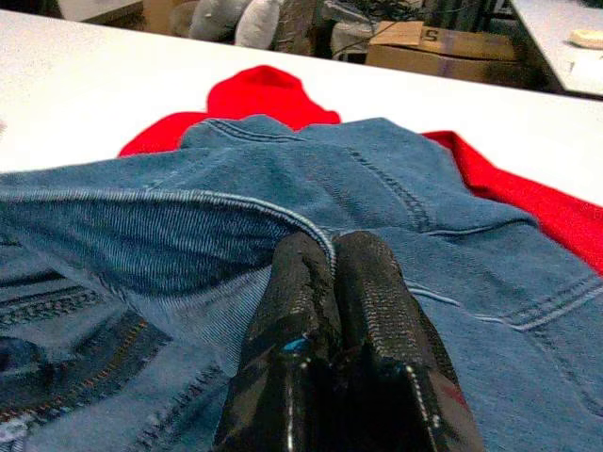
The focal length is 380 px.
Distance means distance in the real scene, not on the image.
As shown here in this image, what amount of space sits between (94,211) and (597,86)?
637 millimetres

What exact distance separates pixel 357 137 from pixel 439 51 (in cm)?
97.8

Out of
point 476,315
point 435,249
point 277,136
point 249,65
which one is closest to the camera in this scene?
point 476,315

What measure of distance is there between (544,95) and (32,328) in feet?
1.896

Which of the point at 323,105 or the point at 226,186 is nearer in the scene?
the point at 226,186

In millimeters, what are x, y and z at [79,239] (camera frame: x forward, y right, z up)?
(119, -69, -5)

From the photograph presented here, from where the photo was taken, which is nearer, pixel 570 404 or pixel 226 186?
pixel 570 404

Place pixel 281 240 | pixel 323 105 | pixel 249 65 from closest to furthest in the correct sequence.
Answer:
pixel 281 240 < pixel 323 105 < pixel 249 65

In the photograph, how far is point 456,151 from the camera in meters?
0.309

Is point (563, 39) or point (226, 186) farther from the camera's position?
point (563, 39)

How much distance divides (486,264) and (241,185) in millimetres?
129

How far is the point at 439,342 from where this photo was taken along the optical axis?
0.211 ft

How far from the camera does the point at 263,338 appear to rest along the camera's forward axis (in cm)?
6.2

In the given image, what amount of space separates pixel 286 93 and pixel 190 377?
30.9 centimetres

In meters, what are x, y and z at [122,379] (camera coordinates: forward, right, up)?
(0.159, -0.074, -0.066)

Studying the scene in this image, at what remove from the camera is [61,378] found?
6.42 inches

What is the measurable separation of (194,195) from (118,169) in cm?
15.8

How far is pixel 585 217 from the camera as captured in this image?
0.282m

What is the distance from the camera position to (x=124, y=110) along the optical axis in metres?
0.398

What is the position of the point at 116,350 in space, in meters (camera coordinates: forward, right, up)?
(0.166, -0.080, -0.056)

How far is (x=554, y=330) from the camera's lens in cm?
16.3

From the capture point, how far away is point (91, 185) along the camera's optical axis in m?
0.219

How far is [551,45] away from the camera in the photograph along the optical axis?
2.110 ft
